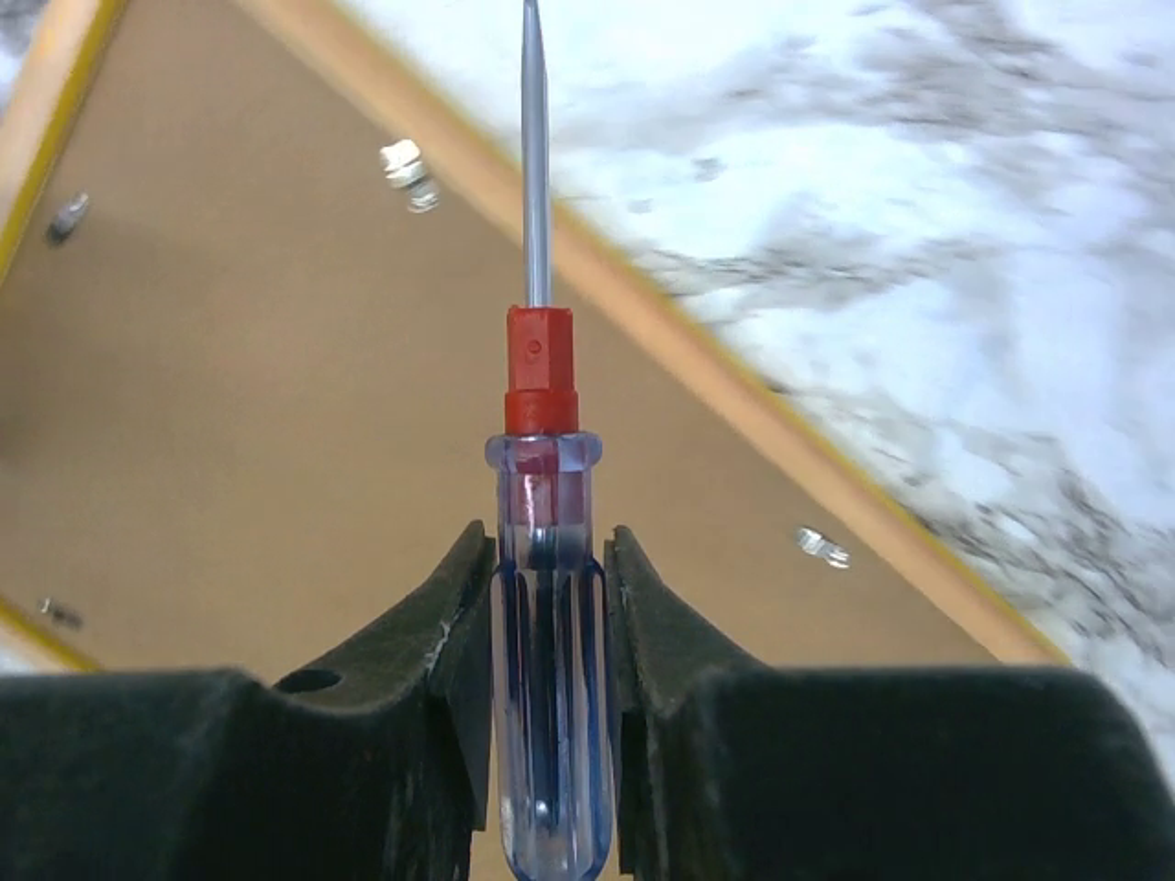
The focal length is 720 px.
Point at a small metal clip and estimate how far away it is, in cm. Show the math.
Position in the image: (406, 169)
Endpoints: (393, 143), (425, 209)
Apparent size = √((425 - 393)² + (209 - 143)²) = 73 px
Real size ≈ 2.4 cm
Depth = focal length · real size / apparent size = 720 · 2.4 / 73 = 23.7 cm
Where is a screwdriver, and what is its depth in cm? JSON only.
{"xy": [548, 615], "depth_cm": 12.1}
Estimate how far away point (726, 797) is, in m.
0.030
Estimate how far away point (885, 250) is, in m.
0.243
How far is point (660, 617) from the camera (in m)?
0.092
